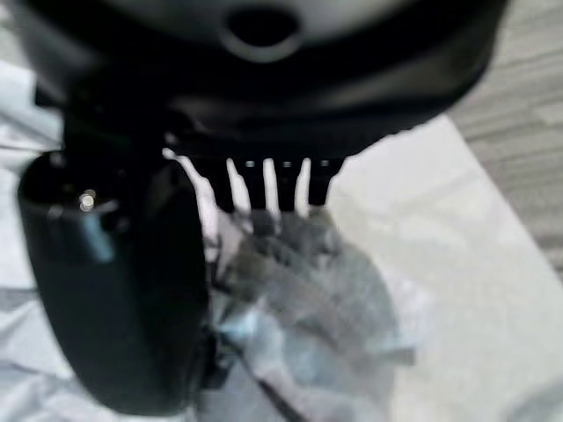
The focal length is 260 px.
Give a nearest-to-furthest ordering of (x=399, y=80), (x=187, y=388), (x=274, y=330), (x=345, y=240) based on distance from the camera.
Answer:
(x=399, y=80), (x=187, y=388), (x=274, y=330), (x=345, y=240)

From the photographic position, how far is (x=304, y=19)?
4.1cm

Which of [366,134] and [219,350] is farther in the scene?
[219,350]

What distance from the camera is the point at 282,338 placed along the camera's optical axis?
10.7cm

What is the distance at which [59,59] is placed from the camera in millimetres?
44

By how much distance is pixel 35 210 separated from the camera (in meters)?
0.05

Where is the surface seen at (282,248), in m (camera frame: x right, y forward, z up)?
(0.001, 0.128, -0.014)

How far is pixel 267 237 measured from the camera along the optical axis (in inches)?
5.23

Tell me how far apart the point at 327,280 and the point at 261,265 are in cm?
3.1

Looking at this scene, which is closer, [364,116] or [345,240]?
[364,116]

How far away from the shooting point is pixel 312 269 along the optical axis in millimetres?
122

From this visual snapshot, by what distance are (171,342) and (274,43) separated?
0.247 ft

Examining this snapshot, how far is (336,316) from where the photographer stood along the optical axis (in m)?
0.11

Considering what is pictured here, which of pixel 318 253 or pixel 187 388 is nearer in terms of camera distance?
pixel 187 388

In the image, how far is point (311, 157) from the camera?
0.08m

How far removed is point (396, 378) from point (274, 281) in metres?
0.07

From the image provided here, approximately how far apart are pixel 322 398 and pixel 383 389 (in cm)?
2.7

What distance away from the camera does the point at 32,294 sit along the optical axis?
144 mm

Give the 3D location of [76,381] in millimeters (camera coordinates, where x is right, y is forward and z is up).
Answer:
(-99, 128, -79)

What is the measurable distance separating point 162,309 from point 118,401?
34 mm

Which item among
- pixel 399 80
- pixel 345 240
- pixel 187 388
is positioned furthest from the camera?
pixel 345 240

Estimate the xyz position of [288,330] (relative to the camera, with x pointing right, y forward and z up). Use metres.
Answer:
(0.003, 0.108, -0.045)
